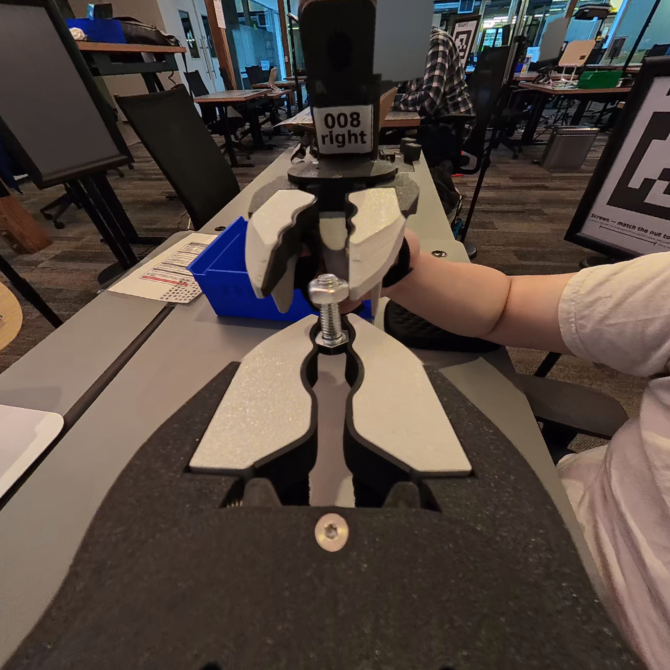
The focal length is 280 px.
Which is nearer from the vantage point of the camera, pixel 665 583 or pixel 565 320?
pixel 665 583

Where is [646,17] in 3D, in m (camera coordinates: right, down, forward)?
(4.241, -4.322, 3.828)

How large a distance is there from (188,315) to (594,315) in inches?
22.71

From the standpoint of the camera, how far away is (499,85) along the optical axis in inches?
64.48

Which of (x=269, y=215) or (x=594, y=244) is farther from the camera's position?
(x=594, y=244)

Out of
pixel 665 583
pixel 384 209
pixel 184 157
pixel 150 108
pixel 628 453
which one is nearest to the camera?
pixel 384 209

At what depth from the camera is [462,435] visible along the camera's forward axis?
0.236 ft

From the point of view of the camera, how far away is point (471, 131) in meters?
1.869

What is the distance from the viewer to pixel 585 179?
311.7 centimetres

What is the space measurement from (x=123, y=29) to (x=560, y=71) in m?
5.146

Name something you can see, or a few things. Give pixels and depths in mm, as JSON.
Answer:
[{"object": "silver bolt", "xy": [330, 322], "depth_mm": 106}, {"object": "blue plastic bin", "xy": [224, 286], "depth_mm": 445}, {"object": "grey table", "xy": [163, 380], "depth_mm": 405}, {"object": "printed sheet", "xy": [174, 272], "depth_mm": 620}, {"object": "silver hex nut", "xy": [328, 290], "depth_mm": 97}]

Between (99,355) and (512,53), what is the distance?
6.642 feet

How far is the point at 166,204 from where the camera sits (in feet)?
9.942

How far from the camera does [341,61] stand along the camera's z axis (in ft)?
0.524

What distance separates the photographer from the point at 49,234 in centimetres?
253.4

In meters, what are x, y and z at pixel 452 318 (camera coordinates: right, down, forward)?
(0.152, -0.021, 0.363)

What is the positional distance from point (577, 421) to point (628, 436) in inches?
8.77

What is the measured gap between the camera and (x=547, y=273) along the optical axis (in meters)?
1.822
